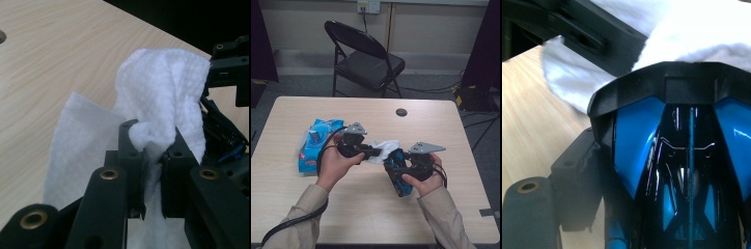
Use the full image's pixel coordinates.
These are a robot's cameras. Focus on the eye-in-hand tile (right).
Tell me how far into the scene the toy car at (x=688, y=156) sits, measured from the camera.
(A) 1.8 in (B) 1.2 in (C) 2.8 in (D) 0.8 in
Answer: (C) 2.8 in
Tell me how far into the scene the point at (x=711, y=97) sits, measured from the camera.
(A) 0.6 in (B) 1.0 in (C) 1.6 in (D) 2.7 in
Answer: (D) 2.7 in
Tell me how far into the scene the point at (x=655, y=160) sits, measured from the camera.
(A) 2.9 in (B) 1.9 in
Answer: (A) 2.9 in
Tell me how far into the scene the point at (x=738, y=127) sits, measured from the camera.
(A) 1.4 in (B) 2.6 in (C) 5.0 in
Answer: (B) 2.6 in
Tell me how far into the scene the point at (x=536, y=13) sits, measured from the camera.
(A) 3.9 in (B) 2.0 in
Answer: (A) 3.9 in
Tell me how far into the scene the point at (x=506, y=210) sits, measured from the camera.
(A) 1.6 in (B) 3.3 in (C) 1.1 in (D) 2.3 in
Answer: (D) 2.3 in
What is the distance between the camera and the point at (x=720, y=207)?
(A) 2.7 in (B) 10.8 in (C) 1.4 in (D) 5.4 in
Answer: (A) 2.7 in
the depth at the point at (x=692, y=227)?
(A) 1.5 in (B) 0.8 in (C) 0.4 in (D) 2.8 in
Answer: (D) 2.8 in
